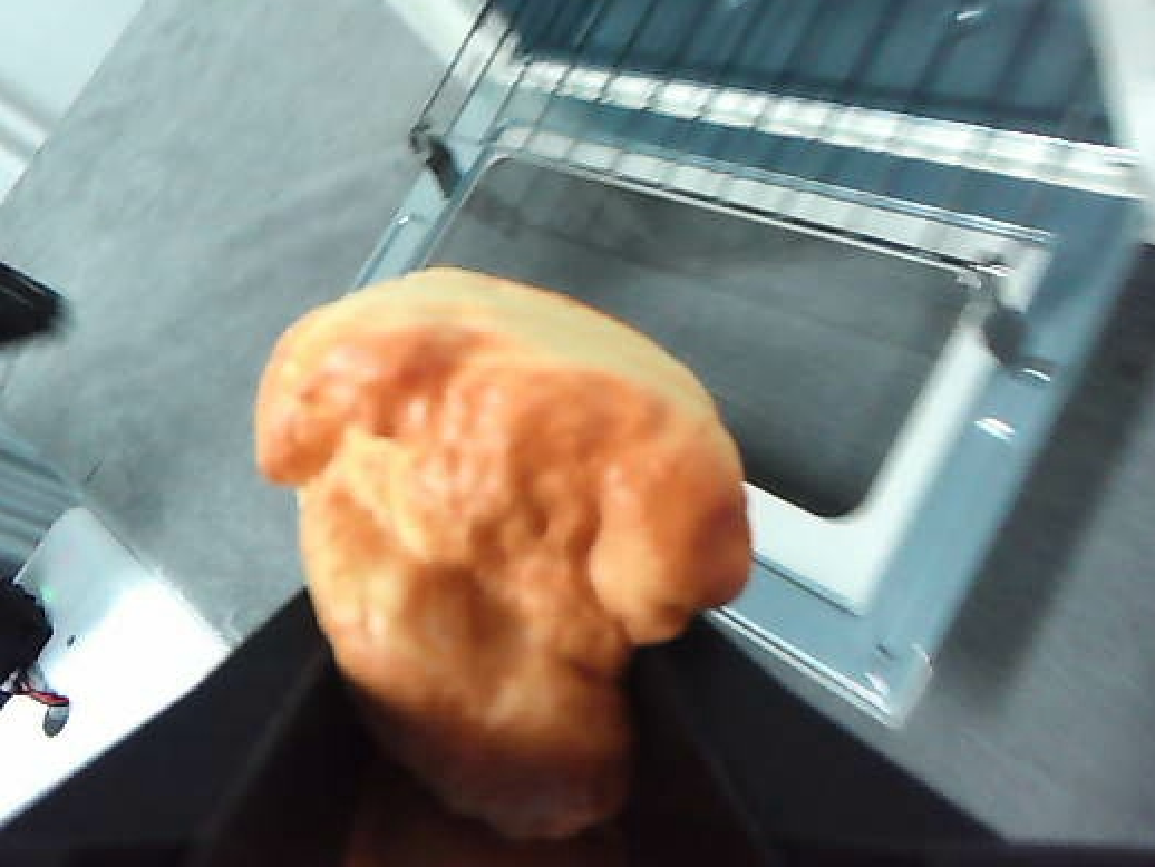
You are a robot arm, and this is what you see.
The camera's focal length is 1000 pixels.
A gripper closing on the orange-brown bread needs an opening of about 4.0 centimetres.
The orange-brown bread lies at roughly 8.4 centimetres from the camera.
